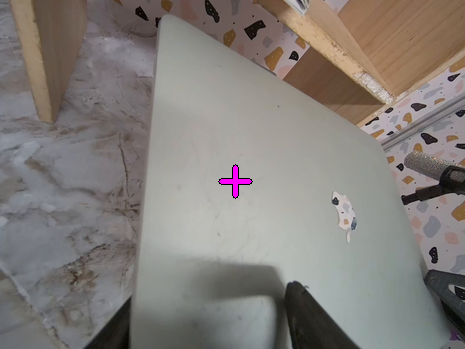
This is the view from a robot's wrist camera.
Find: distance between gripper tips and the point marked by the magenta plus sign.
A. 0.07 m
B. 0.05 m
B
